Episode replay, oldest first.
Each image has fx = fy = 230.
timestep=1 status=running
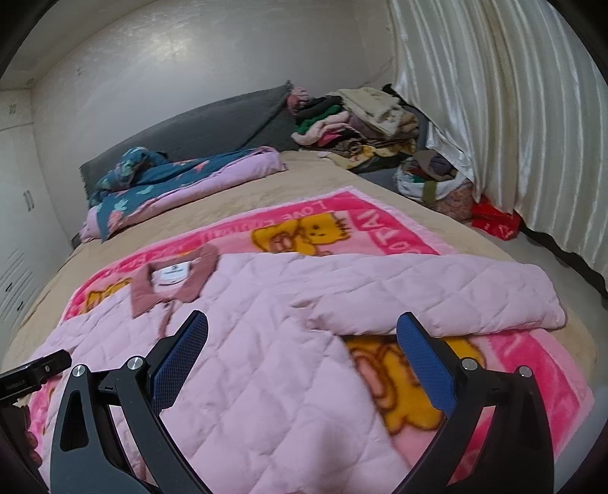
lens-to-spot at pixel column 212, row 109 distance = 165.9 cm
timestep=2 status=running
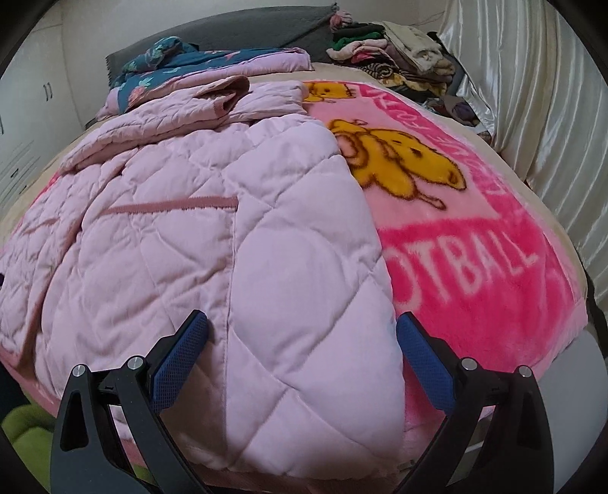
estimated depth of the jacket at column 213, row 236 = 14.0 cm
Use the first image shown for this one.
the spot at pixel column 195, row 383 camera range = 23.0 cm
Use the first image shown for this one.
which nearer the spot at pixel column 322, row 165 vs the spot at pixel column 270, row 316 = the spot at pixel column 270, row 316
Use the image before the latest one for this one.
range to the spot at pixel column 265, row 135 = 179.6 cm
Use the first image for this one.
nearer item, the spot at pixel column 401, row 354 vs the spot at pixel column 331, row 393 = the spot at pixel column 331, row 393
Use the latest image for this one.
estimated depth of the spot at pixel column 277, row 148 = 19.0 cm
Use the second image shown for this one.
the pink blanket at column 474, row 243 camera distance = 16.1 cm
